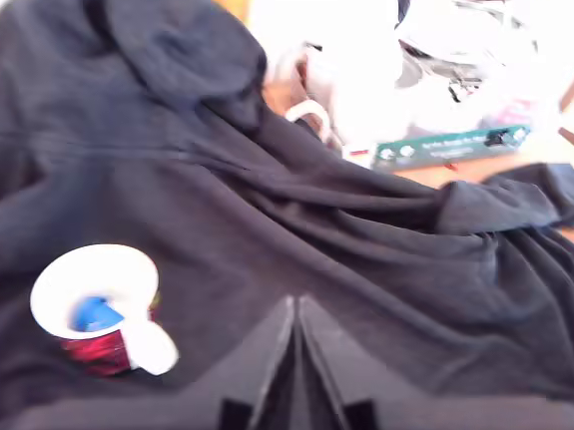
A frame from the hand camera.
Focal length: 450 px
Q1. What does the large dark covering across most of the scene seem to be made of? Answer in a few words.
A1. Soft dark fabric

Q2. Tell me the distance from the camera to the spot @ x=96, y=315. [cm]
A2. About 36.2 cm

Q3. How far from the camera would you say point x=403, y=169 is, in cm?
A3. About 57.2 cm

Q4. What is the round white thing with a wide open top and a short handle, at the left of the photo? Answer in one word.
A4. Cup

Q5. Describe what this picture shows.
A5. A rumpled dark cloth covers most of the view, with a small white and red container holding something blue on the left, the tips of a dark gripper at the bottom, and a blurry clutter of white and green items in the bright background.

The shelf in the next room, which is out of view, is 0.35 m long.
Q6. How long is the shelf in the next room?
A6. The shelf in the next room is 0.35 m long.

